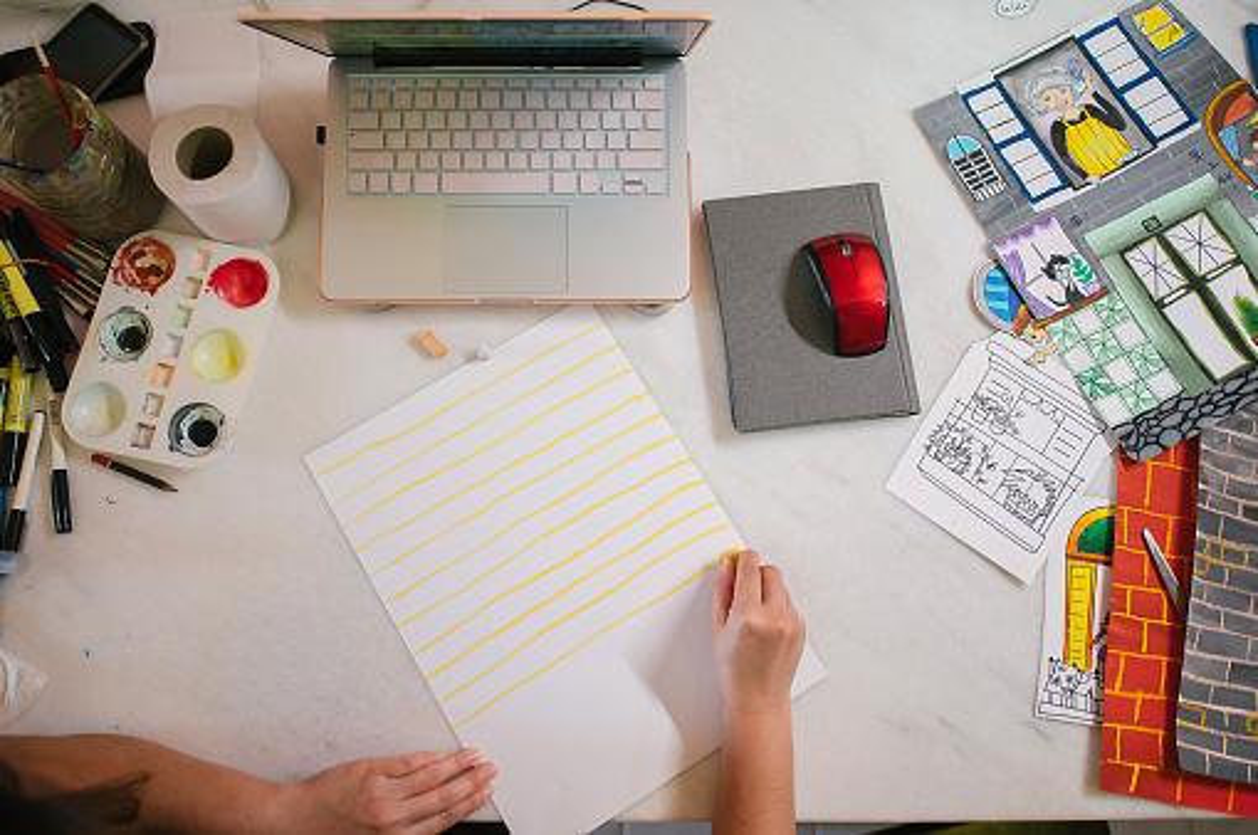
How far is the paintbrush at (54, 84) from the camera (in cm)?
72.3
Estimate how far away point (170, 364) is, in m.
0.779
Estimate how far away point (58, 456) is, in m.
0.771
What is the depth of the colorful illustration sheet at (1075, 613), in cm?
78.1
